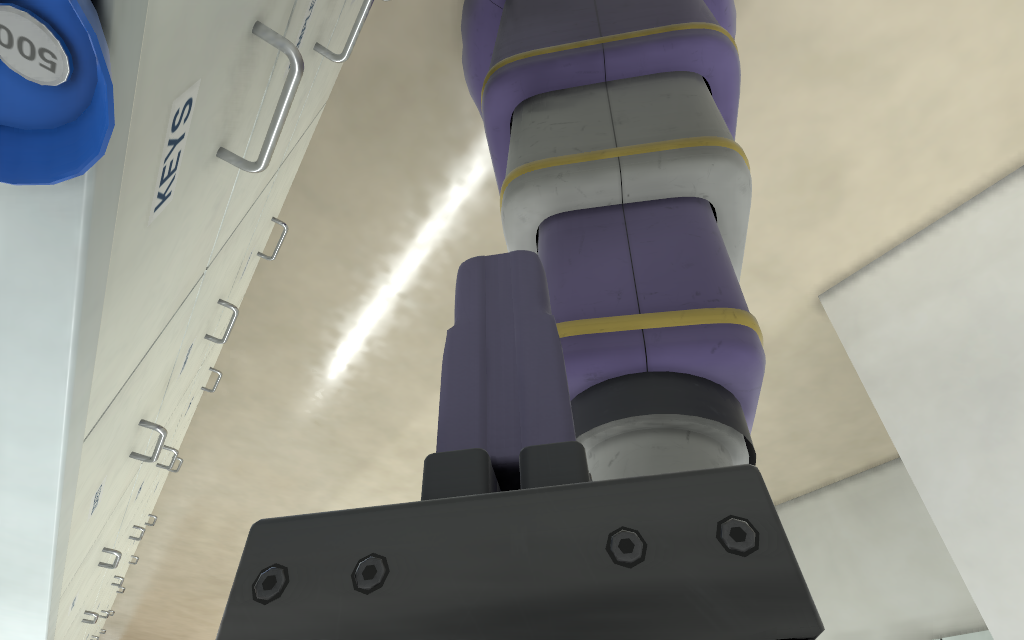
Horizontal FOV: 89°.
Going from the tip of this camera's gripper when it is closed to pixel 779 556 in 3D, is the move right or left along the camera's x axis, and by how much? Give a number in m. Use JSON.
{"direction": "right", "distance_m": 0.032}

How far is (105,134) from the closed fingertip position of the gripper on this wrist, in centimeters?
16.2

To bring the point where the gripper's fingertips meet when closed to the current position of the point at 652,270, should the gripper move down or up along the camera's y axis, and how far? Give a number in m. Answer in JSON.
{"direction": "up", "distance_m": 0.023}

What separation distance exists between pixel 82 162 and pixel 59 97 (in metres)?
0.03

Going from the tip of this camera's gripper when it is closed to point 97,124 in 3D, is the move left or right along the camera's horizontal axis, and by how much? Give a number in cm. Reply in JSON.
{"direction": "left", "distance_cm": 14.9}

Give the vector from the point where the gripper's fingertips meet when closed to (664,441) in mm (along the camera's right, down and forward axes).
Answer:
(87, 78, 162)

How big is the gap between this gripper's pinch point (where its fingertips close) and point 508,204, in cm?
30.5

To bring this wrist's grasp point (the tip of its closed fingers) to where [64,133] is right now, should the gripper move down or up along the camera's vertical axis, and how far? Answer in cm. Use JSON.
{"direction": "up", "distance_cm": 6.2}

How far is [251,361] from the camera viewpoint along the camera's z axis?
1.69m

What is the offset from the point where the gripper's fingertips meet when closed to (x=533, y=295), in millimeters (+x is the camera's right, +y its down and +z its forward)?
(7, 5, -19)

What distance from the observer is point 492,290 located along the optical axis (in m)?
0.12

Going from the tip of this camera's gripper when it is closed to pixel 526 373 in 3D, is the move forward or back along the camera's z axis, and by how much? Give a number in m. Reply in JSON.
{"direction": "back", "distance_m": 0.034}

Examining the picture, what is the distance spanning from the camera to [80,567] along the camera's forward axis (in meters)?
0.88

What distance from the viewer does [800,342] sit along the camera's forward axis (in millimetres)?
1487

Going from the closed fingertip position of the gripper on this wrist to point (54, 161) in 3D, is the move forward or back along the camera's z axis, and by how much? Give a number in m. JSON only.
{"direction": "forward", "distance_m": 0.073}

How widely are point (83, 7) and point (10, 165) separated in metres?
0.08

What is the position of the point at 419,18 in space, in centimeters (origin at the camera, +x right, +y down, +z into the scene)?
(-16.7, -54.3, 94.8)

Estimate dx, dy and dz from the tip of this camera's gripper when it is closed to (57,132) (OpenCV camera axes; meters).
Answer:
(-0.175, -0.063, 0.075)

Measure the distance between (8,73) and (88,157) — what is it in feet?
0.13

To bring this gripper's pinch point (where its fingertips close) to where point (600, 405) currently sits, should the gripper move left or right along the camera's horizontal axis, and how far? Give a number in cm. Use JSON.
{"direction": "right", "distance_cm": 5.4}
